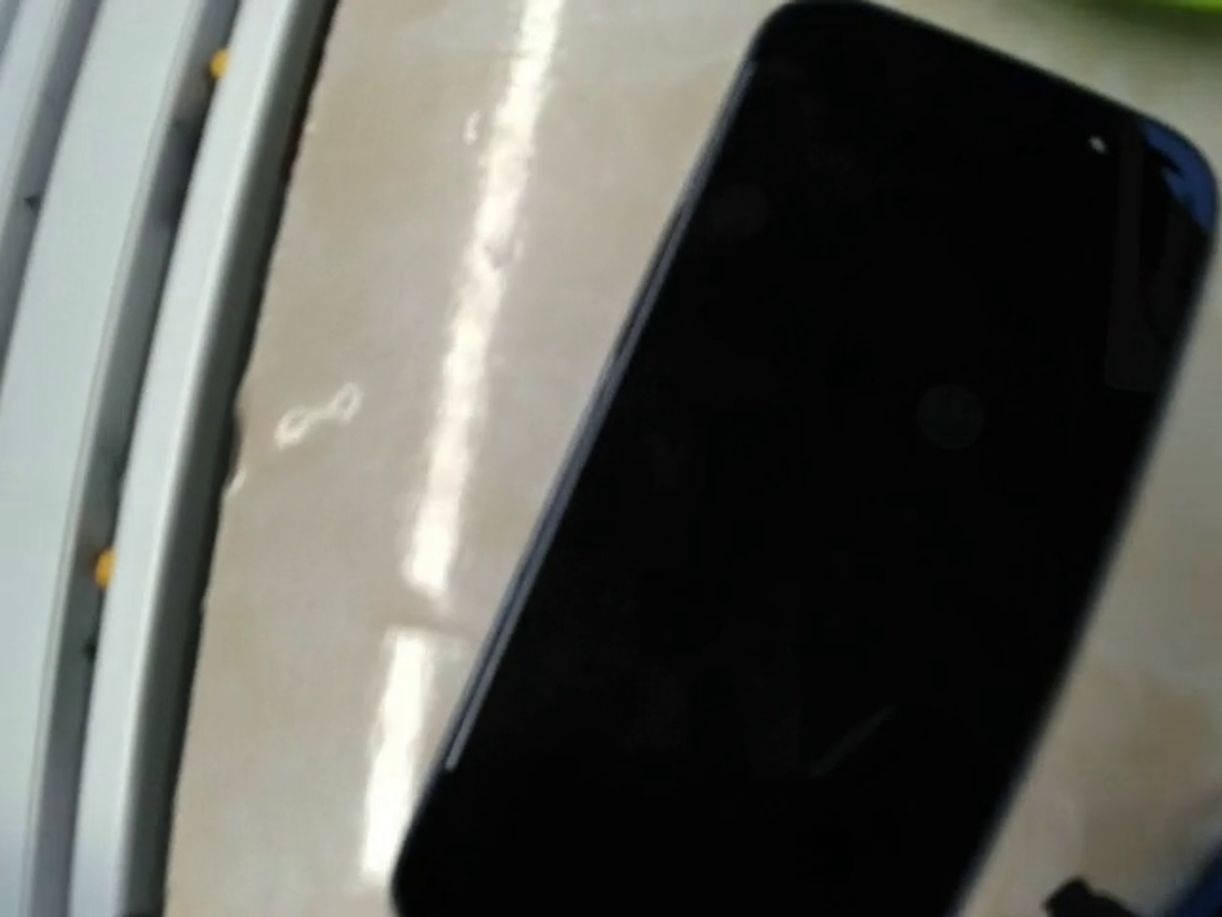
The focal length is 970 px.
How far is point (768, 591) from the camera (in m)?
0.125
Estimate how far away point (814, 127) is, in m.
0.129
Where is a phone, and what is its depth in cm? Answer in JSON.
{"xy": [766, 679], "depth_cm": 12.4}
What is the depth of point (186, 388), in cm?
14.5
